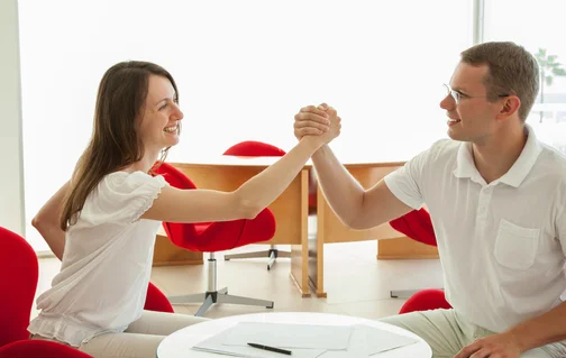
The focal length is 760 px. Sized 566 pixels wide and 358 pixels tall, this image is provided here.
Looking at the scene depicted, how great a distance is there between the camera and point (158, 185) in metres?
2.22

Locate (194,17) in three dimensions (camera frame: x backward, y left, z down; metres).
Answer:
(-6.70, 0.78, -1.43)

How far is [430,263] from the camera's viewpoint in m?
6.05

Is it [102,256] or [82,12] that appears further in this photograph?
[82,12]

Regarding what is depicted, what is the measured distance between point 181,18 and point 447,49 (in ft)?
8.59

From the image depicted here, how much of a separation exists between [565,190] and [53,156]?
197 inches

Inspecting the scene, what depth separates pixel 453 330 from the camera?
229 cm

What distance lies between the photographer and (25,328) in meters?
2.34

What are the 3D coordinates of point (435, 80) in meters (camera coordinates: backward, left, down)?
(-7.40, -1.49, -0.97)

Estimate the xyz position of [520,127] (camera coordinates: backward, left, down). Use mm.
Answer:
(-2318, -731, -159)

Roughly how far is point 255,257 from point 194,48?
1944 mm

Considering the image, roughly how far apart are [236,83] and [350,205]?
440cm

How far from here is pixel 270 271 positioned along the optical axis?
5.82 meters

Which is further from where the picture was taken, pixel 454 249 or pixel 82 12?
pixel 82 12

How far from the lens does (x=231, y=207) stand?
7.46 ft

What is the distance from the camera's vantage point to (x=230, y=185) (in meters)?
4.99

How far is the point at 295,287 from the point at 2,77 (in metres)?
2.82

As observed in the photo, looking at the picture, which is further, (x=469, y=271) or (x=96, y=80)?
(x=96, y=80)

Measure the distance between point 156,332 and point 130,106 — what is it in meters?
0.71

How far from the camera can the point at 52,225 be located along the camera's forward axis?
2.71m

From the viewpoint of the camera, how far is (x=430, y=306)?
99.9 inches
